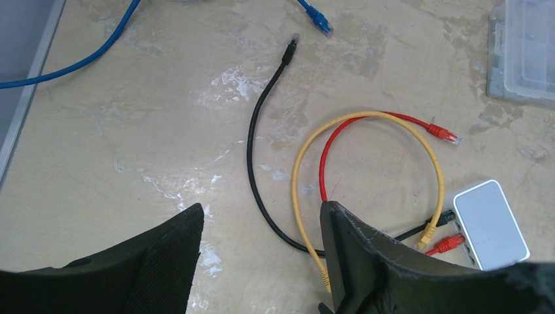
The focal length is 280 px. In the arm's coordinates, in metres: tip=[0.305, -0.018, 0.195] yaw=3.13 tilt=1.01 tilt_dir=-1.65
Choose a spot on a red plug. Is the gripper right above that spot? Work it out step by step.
Red plug: pixel (440, 132)
Going straight down, the gripper lands at: (256, 206)
Error right in the image ≈ 0.231 m
Error up in the image ≈ 0.094 m
Image right, in the arm's axes = (cos(yaw), sin(yaw)) = (cos(3.13), sin(3.13)) = (-1.000, 0.012)
Image up, in the arm's axes = (-sin(yaw), cos(yaw)) = (-0.012, -1.000)
Move = error right * image right + error up * image up = 0.231 * (-1.000, 0.012) + 0.094 * (-0.012, -1.000) = (-0.232, -0.091) m
Target = tip + move = (0.305, -0.018) + (-0.232, -0.091) = (0.073, -0.109) m
Length of the move = sqrt((-0.232)^2 + (-0.091)^2) = 0.249 m
Lined up (within 0.02 m)? 0.249 >= 0.02, so no
